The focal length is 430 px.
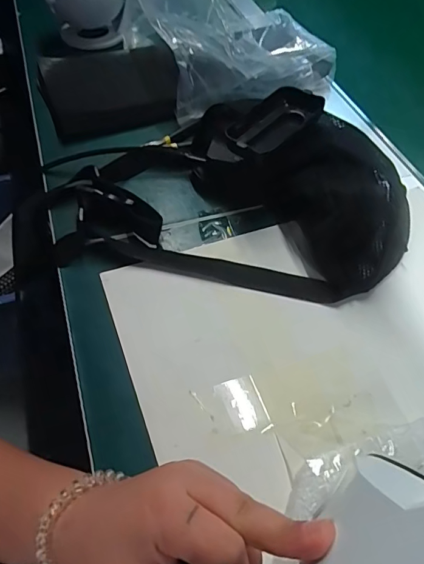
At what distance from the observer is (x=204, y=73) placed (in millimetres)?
490

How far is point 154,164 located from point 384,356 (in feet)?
0.979

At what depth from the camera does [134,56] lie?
59.0cm

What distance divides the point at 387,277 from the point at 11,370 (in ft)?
2.893

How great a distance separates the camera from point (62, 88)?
600 mm

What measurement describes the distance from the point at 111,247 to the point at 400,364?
0.881ft

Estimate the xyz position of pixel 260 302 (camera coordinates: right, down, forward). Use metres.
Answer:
(0.042, 0.018, 0.367)

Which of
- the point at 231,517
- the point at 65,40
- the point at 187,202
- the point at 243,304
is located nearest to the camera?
the point at 231,517

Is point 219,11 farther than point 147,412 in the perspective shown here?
Yes

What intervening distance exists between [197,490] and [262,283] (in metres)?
0.210

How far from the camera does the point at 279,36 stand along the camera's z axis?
1.966ft

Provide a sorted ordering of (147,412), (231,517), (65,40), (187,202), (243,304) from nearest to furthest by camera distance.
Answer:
(231,517), (147,412), (243,304), (187,202), (65,40)

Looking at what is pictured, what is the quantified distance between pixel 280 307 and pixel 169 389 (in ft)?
0.387

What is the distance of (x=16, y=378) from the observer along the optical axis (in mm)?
989

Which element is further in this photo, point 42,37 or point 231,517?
point 42,37

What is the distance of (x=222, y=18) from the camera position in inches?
22.51

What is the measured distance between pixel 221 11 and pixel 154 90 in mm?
147

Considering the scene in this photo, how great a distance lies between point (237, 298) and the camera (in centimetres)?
36.9

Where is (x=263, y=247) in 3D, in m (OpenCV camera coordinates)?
(0.049, -0.033, 0.400)

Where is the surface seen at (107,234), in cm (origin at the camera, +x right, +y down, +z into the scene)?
(-9.8, -4.5, 40.2)

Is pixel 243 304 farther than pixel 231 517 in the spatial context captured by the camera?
Yes

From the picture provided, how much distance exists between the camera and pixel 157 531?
0.187m

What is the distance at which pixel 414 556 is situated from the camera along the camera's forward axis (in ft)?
0.494
